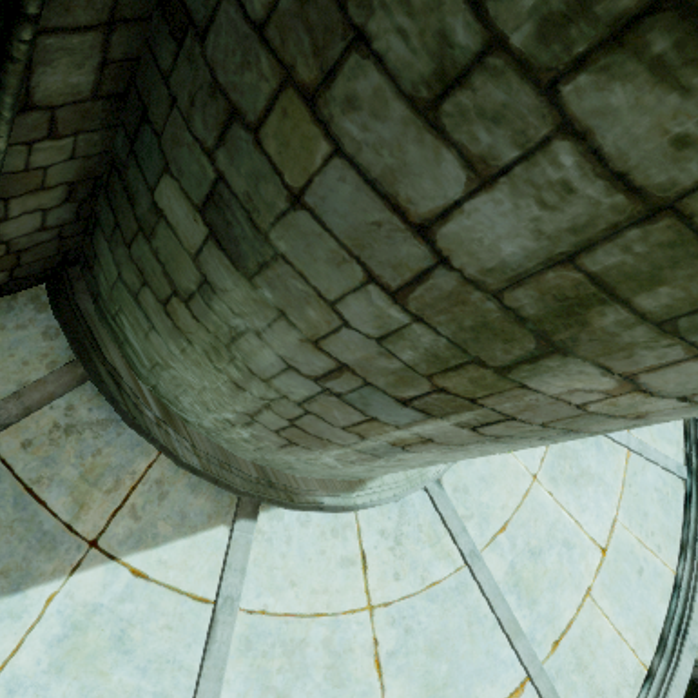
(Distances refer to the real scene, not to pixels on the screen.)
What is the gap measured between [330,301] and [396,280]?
0.47 m

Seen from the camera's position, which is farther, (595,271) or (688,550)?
(688,550)

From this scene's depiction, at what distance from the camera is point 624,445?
356 inches

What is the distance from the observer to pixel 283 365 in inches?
146

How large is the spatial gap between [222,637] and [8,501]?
2253 mm

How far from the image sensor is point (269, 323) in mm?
3478

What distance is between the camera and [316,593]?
5917mm

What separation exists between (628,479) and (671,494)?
3.11 feet

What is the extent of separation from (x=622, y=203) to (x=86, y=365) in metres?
4.81

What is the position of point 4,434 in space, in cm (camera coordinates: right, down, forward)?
(-302, 74, 482)

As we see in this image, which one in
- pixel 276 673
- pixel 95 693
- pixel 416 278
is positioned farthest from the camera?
pixel 276 673

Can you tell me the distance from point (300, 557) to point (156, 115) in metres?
4.46

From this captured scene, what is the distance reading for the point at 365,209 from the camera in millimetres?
2454

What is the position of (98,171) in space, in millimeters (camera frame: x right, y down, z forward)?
(-1811, -1282, 3973)

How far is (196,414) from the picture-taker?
5.16 meters

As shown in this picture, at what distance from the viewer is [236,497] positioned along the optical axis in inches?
227

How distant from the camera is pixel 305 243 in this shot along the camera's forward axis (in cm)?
280

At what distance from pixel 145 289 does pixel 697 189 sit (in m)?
3.51

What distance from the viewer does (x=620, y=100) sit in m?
1.69

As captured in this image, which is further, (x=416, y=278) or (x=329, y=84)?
(x=416, y=278)

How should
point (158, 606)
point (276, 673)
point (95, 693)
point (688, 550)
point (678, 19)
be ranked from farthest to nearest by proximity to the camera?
point (688, 550)
point (276, 673)
point (158, 606)
point (95, 693)
point (678, 19)

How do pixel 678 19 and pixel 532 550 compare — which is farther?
pixel 532 550

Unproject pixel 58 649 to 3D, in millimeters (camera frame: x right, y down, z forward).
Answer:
(-2388, 2455, 4614)
